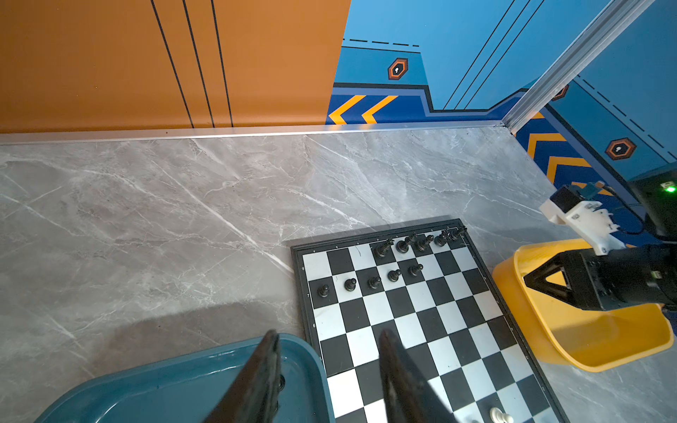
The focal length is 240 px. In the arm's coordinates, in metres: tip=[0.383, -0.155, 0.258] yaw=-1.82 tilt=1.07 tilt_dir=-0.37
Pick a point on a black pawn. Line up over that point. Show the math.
Black pawn: at (424, 243)
Spot straight below the gripper: (286, 367)
Error right in the image ≈ 0.199 m
Error up in the image ≈ 0.154 m
Image right, in the arm's axes = (cos(yaw), sin(yaw)) = (cos(-1.82), sin(-1.82)) = (-0.247, -0.969)
Image up, in the arm's axes = (-sin(yaw), cos(yaw)) = (0.969, -0.247)
Move = error right × image right + error up × image up = 0.199 × (-0.247, -0.969) + 0.154 × (0.969, -0.247) = (0.100, -0.231) m
Target = tip + move = (0.383, -0.155) + (0.100, -0.231) = (0.483, -0.386) m
Distance to move = √(0.100² + (-0.231)²) = 0.252 m
Lined up to begin with (within 0.02 m)? 0.252 ≥ 0.02, so no
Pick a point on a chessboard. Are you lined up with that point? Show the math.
Chessboard: at (443, 307)
Spot straight below the gripper: (286, 367)
Error right in the image ≈ 0.220 m
Error up in the image ≈ 0.067 m
Image right, in the arm's axes = (cos(yaw), sin(yaw)) = (cos(-1.82), sin(-1.82)) = (-0.247, -0.969)
Image up, in the arm's axes = (-sin(yaw), cos(yaw)) = (0.969, -0.247)
Move = error right × image right + error up × image up = 0.220 × (-0.247, -0.969) + 0.067 × (0.969, -0.247) = (0.011, -0.230) m
Target = tip + move = (0.383, -0.155) + (0.011, -0.230) = (0.394, -0.385) m
Distance to move = √(0.011² + (-0.230)²) = 0.230 m
Lined up (within 0.02 m)? 0.230 ≥ 0.02, so no
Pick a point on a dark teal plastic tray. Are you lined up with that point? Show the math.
Dark teal plastic tray: at (168, 391)
Spot straight below the gripper: (286, 367)
Error right in the image ≈ -0.125 m
Error up in the image ≈ -0.019 m
Image right, in the arm's axes = (cos(yaw), sin(yaw)) = (cos(-1.82), sin(-1.82)) = (-0.247, -0.969)
Image up, in the arm's axes = (-sin(yaw), cos(yaw)) = (0.969, -0.247)
Move = error right × image right + error up × image up = -0.125 × (-0.247, -0.969) + (-0.019) × (0.969, -0.247) = (0.012, 0.126) m
Target = tip + move = (0.383, -0.155) + (0.012, 0.126) = (0.395, -0.029) m
Distance to move = √(0.012² + 0.126²) = 0.127 m
Lined up (within 0.02 m)? 0.127 ≥ 0.02, so no
